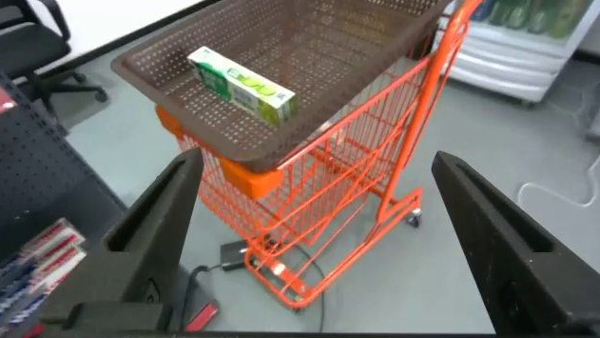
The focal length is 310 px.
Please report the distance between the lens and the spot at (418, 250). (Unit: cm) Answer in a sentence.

Measured from the camera, the spot at (418, 250) is 115.5 cm away.

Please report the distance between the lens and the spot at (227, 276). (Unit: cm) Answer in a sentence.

Measured from the camera, the spot at (227, 276) is 112.1 cm away.

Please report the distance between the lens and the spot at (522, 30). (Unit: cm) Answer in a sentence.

Measured from the camera, the spot at (522, 30) is 148.8 cm away.

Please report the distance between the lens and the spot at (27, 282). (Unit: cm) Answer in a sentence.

Measured from the camera, the spot at (27, 282) is 64.1 cm away.

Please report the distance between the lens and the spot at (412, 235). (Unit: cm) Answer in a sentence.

Measured from the camera, the spot at (412, 235) is 119.1 cm away.

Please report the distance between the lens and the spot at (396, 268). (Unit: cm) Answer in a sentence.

Measured from the camera, the spot at (396, 268) is 112.2 cm away.

